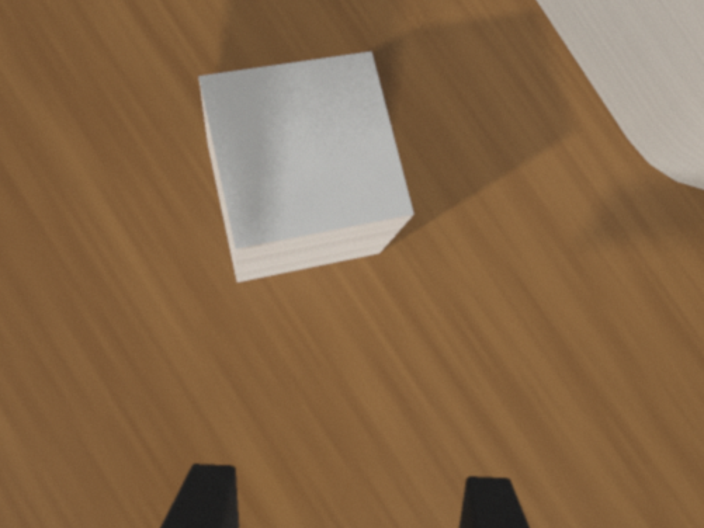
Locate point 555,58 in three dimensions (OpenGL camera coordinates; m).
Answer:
(0.061, 0.062, -0.204)

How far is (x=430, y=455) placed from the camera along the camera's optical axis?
0.17m

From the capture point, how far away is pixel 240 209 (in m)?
0.14

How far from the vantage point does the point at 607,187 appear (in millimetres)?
198

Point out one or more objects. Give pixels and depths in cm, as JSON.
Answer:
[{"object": "cube", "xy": [304, 163], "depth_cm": 14.4}]

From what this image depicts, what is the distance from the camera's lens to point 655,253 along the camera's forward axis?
19.6cm

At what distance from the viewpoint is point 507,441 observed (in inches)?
7.00

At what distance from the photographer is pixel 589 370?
0.608 feet

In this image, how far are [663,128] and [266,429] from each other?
0.441 feet

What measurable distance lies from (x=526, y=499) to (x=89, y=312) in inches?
4.74

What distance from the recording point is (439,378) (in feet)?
0.59

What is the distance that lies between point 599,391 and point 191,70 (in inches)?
5.54

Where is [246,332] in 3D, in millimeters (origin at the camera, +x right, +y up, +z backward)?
(-27, -17, -173)

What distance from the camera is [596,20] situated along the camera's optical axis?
18.9 centimetres

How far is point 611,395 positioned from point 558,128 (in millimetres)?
77
